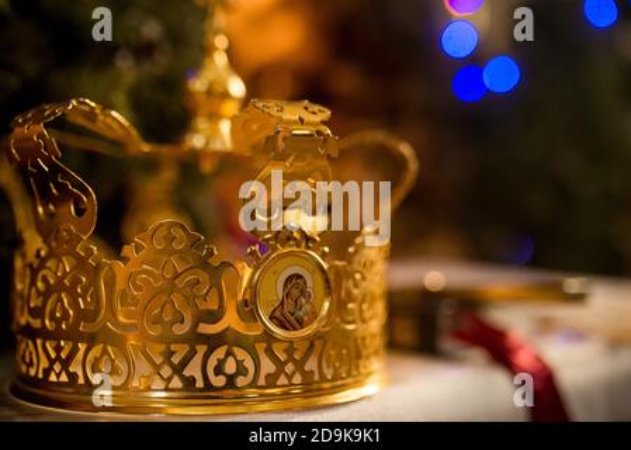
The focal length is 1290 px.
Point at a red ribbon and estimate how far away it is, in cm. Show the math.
Position in the image: (516, 364)
Edge pixels: (465, 314), (568, 421)
Span in pixels = √((568 - 465)² + (421 - 314)²) = 149 px
True span ≈ 10.5 cm
Depth = focal length × true span / span in pixels = 1290 × 10.5 / 149 = 90.9 cm
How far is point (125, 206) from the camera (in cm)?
109.3
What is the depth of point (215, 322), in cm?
79.0
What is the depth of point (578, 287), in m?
1.056
